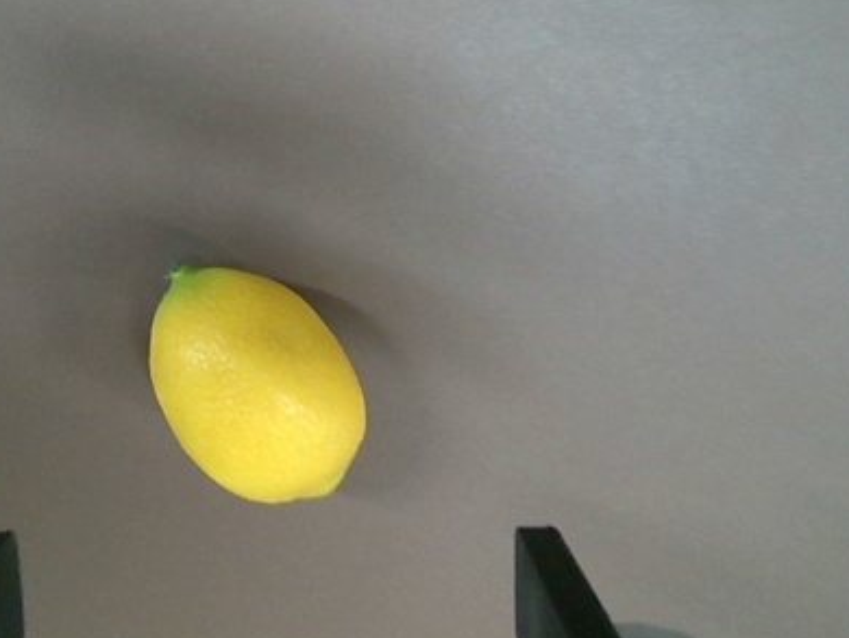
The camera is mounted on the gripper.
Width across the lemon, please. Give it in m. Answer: 0.069 meters
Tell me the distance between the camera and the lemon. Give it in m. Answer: 0.271 meters
